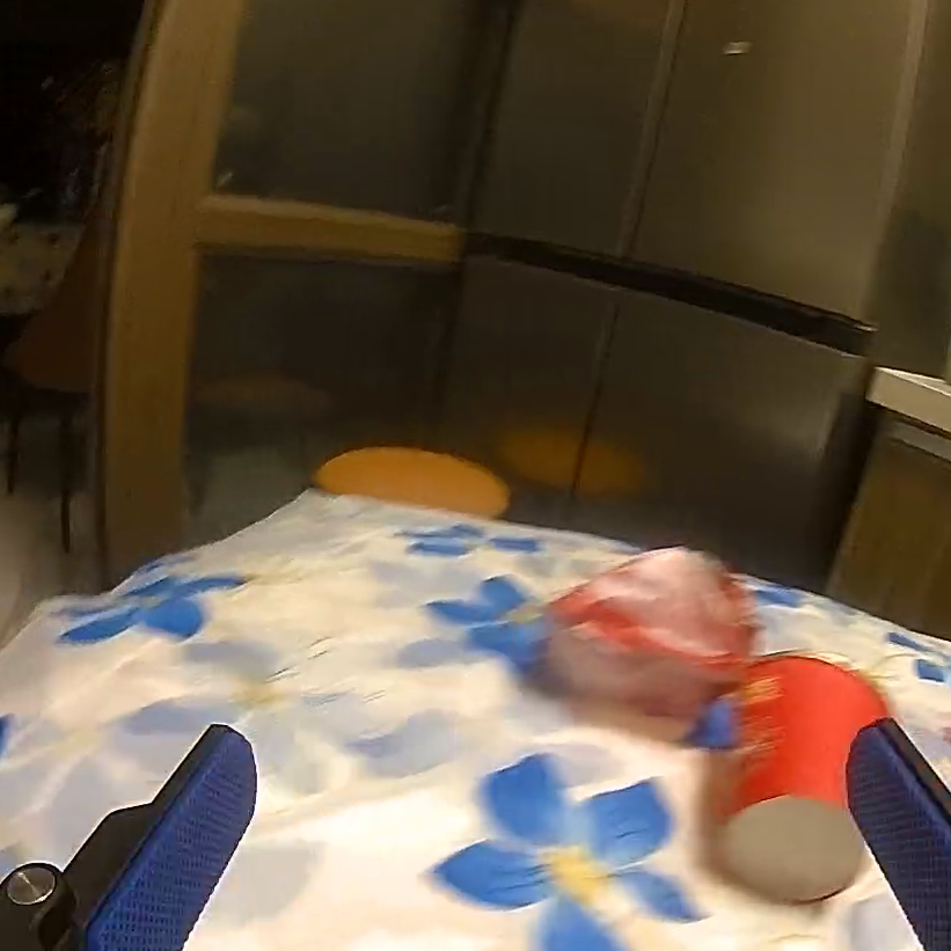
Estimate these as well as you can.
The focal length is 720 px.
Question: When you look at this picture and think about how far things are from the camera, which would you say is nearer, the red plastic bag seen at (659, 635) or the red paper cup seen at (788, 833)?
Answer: red paper cup

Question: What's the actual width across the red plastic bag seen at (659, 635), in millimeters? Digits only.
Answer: 87

